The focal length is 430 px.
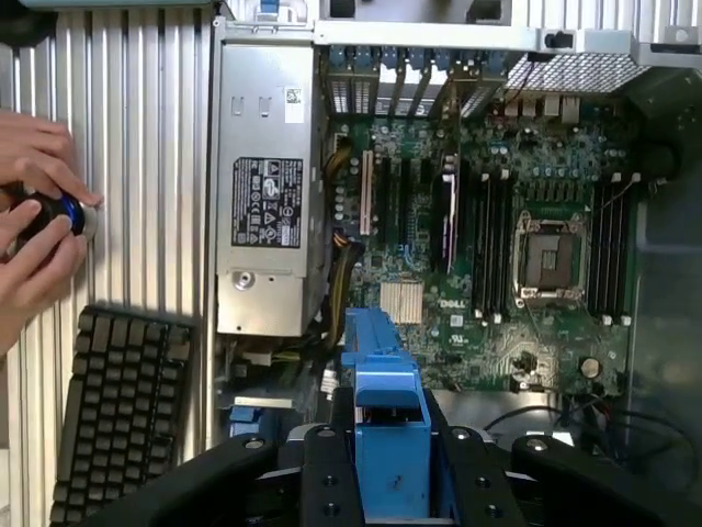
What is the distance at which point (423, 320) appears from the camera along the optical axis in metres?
0.463

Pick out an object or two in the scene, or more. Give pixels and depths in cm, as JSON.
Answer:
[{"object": "black keyboard", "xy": [121, 416], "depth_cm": 46.5}]

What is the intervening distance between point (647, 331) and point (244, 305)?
1.309 ft

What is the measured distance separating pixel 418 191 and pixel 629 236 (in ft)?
0.749

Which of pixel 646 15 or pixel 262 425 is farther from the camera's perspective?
pixel 646 15

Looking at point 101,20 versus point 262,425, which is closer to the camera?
point 262,425

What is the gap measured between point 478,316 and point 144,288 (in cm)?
37.2

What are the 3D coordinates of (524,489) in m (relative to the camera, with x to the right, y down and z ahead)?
(0.040, 0.050, 0.097)

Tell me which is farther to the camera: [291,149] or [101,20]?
[101,20]

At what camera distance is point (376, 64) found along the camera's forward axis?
329 millimetres

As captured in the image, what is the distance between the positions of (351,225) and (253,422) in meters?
0.216

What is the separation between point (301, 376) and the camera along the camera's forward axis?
0.388 metres

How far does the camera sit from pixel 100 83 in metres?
0.476

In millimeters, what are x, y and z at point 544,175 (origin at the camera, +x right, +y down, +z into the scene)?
(204, -98, 452)

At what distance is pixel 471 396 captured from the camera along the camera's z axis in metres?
0.479

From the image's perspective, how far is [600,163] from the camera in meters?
0.452

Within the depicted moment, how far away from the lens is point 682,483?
0.383m

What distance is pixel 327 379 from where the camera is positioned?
40.7 cm
